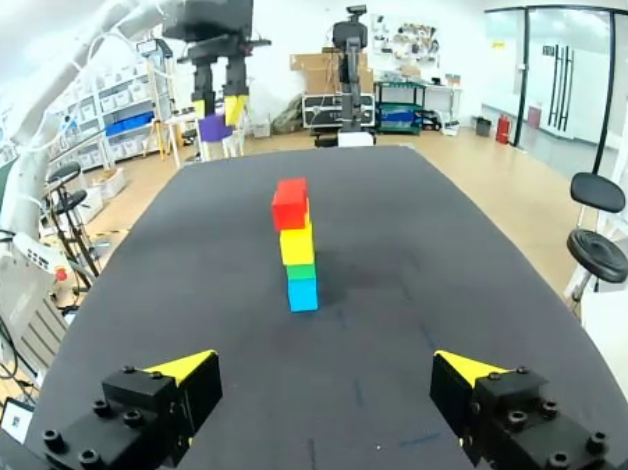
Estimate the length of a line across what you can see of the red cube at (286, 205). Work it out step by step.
Physical size ~ 3.3 cm
Edges: (272, 205), (307, 205)
Size in pixels = 307 - 272 = 35 px
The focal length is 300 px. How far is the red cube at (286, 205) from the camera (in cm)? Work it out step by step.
Distance = focal length * physical size / size in pixels = 300 * 3.3 / 35 = 28.3 cm
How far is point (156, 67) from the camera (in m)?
3.012
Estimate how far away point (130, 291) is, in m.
0.343
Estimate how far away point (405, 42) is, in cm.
361.4
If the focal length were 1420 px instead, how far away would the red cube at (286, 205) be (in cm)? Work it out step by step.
Distance = focal length * physical size / size in pixels = 1420 * 3.3 / 35 = 133.9 cm
